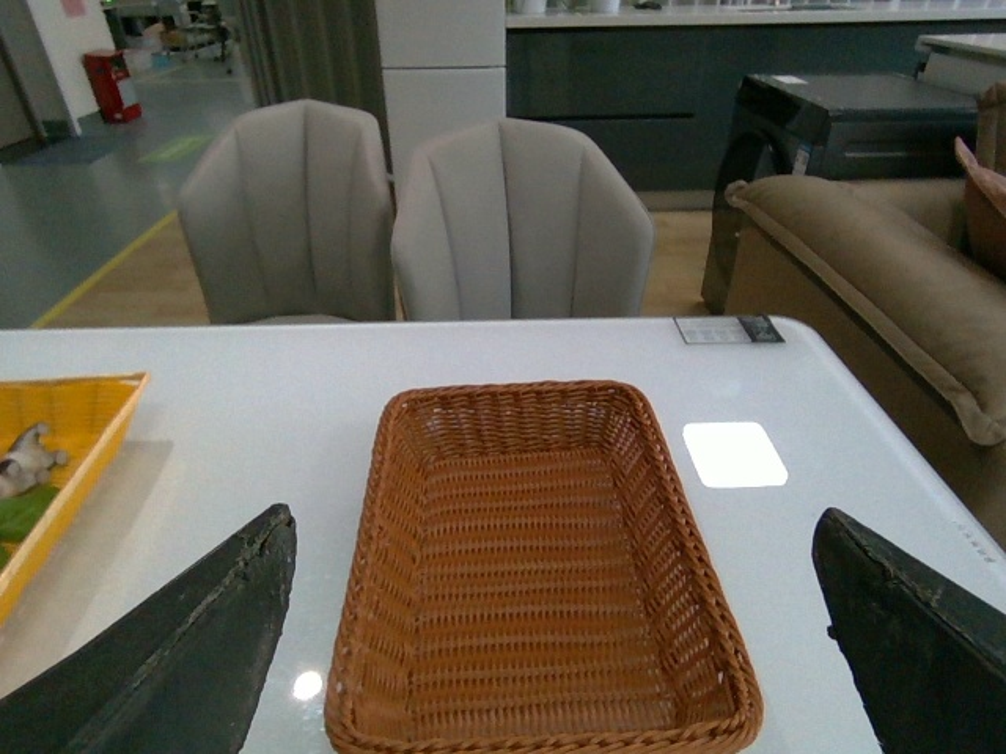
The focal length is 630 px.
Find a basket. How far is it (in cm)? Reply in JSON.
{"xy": [536, 605], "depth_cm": 46.0}
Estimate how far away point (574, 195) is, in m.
1.069
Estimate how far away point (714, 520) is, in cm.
54.6
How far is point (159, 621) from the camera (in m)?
0.071
